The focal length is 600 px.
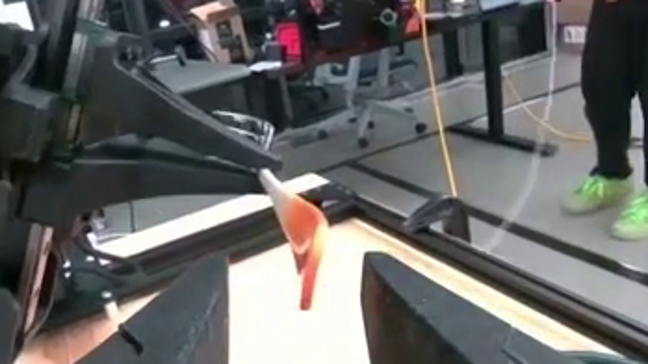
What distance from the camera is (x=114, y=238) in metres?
0.789

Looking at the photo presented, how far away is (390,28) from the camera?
8.938 feet

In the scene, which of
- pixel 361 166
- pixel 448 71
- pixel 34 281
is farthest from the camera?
pixel 448 71

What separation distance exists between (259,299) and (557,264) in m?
2.042

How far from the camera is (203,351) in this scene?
0.072 metres

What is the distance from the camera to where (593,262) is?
7.811ft

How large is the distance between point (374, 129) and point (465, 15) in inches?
52.00

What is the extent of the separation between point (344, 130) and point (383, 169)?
849 millimetres

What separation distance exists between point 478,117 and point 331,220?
3.634 metres

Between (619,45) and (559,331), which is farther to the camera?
(619,45)

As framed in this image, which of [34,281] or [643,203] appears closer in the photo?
[34,281]

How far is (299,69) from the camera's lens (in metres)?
2.622

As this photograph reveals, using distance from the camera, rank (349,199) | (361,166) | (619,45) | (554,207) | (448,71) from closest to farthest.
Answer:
(349,199) → (619,45) → (554,207) → (361,166) → (448,71)

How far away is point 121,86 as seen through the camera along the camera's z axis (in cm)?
20.1

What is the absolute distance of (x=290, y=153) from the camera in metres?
4.062

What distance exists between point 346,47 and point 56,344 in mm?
2218

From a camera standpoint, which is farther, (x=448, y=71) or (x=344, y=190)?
(x=448, y=71)

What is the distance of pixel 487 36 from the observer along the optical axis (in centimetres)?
357.8

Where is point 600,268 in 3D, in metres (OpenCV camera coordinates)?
(1.001, 0.315, 2.346)

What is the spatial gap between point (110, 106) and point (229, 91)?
959mm

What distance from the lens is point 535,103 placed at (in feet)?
14.441

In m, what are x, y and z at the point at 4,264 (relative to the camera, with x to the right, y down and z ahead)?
(-0.119, 0.031, 0.211)

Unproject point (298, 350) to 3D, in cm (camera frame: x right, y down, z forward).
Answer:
(-2.4, 14.6, 52.6)
